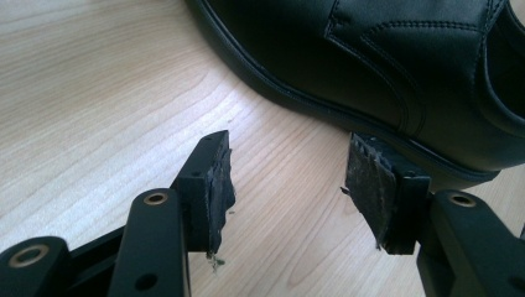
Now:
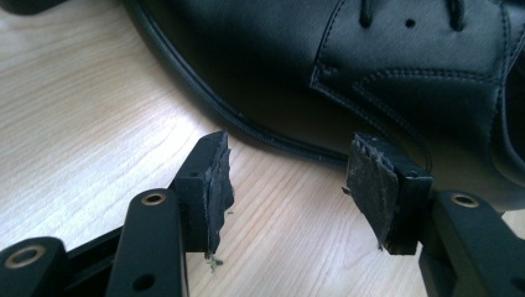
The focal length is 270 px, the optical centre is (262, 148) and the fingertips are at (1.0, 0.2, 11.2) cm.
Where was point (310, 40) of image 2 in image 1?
out of view
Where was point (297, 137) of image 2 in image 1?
[311, 90]
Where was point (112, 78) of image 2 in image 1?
[156, 31]
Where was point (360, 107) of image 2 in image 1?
[366, 55]
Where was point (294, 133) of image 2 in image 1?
[308, 85]
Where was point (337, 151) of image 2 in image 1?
[345, 105]
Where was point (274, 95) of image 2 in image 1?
[293, 48]
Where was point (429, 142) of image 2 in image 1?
[423, 88]
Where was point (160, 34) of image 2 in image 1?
out of view
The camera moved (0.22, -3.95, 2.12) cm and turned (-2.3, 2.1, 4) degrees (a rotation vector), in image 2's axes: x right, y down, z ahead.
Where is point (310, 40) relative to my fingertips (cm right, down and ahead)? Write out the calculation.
Match in image 1: out of view, so can't triangulate
Depth by eye ≈ 12.1 cm
Right of the camera = (x - centre x) * depth / focal length = (310 - 262) * 12.1 / 270 = 2.2 cm
Down from the camera = (y - centre y) * depth / focal length = (40 - 148) * 12.1 / 270 = -4.8 cm
From the fingertips = (right, down, depth) - fingertips = (2.2, -4.8, 12.1) - (1.0, 0.2, 11.2) = (1.2, -5.0, 0.9) cm
Is that point where the fingertips would close? no
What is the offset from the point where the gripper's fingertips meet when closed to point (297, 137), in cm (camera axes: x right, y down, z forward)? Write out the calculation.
Match in image 1: (311, 90)
Lens distortion: small
Without the rotation = (311, 90) rotated by (2.3, -2.1, -4) degrees = (297, 76)
Parallax in y = 76 - 137 = -61 px
Pixels from centre = 76 - 148 = -72 px
Depth = (focal length * move down - pixels from centre * move ahead) / parallax = (270 * (-3.95) - (-72) * 2.12) / (-61) = (-1066.5 - (-152.64)) / (-61) = -913.86 / (-61) = 15.0 cm
Right of the camera = (x - centre x) * depth / focal length = (297 - 262) * 15.0 / 270 = 1.9 cm
Down from the camera = (y - centre y) * depth / focal length = (137 - 148) * 15.0 / 270 = -0.6 cm
From the fingertips = (right, down, depth) - fingertips = (1.9, -0.6, 15.0) - (1.0, 0.2, 11.2) = (0.9, -0.8, 3.8) cm
Is that point where the fingertips would close? no
